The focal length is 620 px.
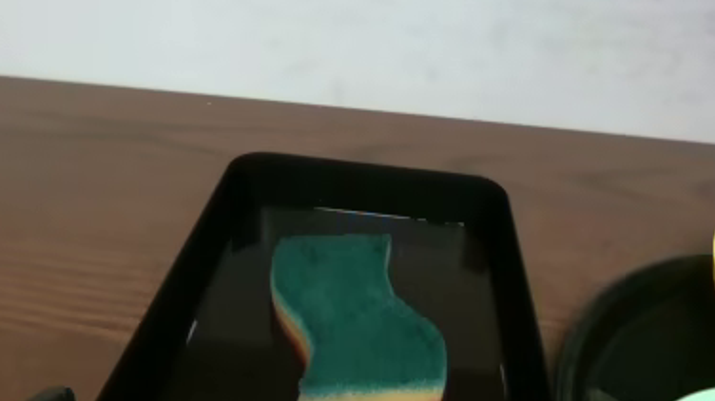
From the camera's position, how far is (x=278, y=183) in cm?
43.3

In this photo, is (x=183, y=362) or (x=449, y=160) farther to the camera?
(x=449, y=160)

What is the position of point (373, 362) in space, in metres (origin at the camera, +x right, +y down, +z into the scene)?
(0.007, 0.076, 0.291)

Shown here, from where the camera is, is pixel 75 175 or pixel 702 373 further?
pixel 75 175

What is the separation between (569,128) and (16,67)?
55.6cm

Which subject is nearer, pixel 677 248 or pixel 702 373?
pixel 702 373

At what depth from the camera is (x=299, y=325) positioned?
12.18 inches

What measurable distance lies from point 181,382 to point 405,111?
1.215ft

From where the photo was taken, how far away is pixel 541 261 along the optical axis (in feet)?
1.382

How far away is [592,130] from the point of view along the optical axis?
1.988 feet

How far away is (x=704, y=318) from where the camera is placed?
1.232 feet

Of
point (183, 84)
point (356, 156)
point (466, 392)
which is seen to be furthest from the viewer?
point (183, 84)

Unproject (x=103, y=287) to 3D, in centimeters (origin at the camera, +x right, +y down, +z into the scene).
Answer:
(-15.2, 5.2, 36.1)

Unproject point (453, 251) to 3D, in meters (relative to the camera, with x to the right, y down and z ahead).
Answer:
(0.063, 0.034, 0.414)

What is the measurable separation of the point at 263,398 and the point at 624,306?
216mm

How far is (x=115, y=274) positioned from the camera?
0.372m

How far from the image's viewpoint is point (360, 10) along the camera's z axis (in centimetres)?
54.4

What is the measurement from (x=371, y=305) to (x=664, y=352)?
16.8cm

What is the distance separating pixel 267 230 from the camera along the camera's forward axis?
42.0cm

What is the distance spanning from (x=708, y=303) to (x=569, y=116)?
0.257m

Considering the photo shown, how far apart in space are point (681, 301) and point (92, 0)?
1.772 feet

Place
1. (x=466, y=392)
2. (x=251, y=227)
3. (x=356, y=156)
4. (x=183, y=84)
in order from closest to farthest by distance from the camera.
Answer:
(x=466, y=392) < (x=251, y=227) < (x=356, y=156) < (x=183, y=84)

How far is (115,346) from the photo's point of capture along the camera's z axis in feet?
1.057
